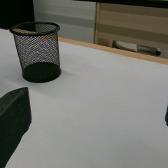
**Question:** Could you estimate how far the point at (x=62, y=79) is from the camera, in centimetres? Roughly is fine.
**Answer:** 32 centimetres from the camera.

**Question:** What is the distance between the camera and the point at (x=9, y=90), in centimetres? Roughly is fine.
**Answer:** 28 centimetres or so.

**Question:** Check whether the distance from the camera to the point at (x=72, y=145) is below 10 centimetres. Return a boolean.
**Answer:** False

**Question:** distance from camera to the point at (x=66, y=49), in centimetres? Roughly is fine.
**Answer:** Approximately 46 centimetres.

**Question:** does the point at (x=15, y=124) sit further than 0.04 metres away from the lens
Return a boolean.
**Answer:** True

